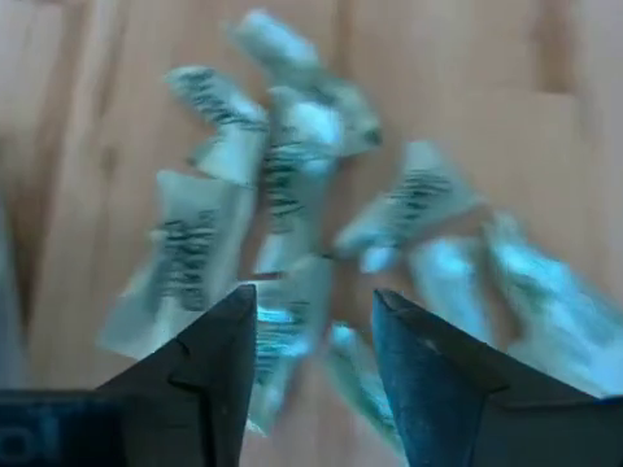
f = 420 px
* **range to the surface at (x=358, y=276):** 5 inches
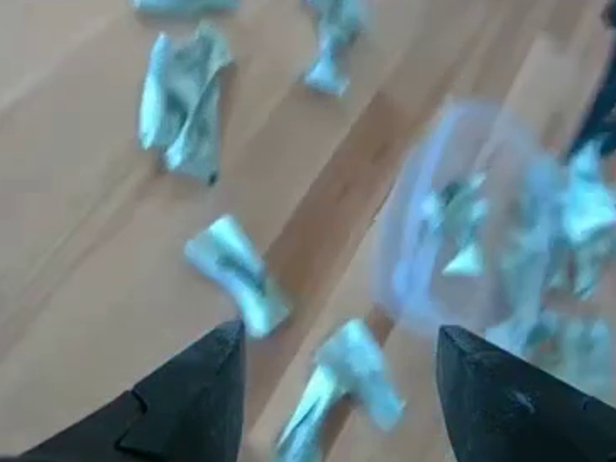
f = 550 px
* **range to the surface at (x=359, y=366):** 12 inches
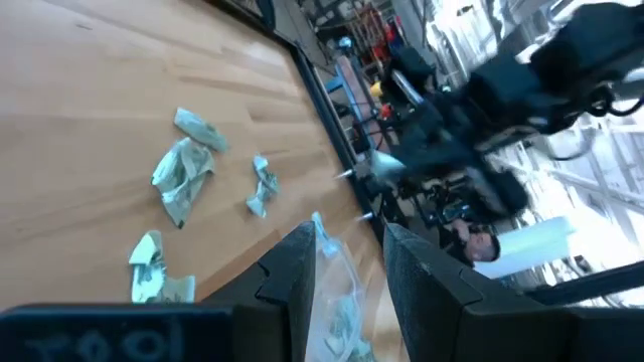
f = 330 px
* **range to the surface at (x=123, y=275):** 8 inches
